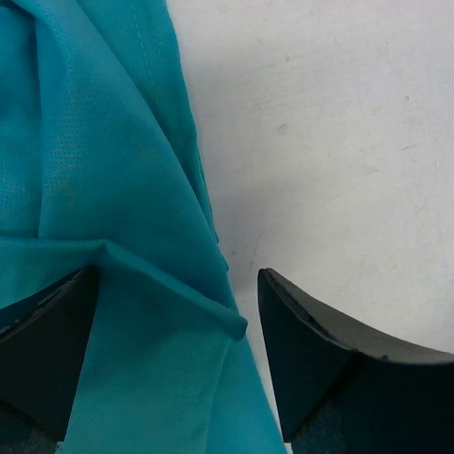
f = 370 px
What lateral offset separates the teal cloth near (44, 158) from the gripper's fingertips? 0.046 metres left.
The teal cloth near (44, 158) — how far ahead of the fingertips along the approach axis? About 0.019 metres.
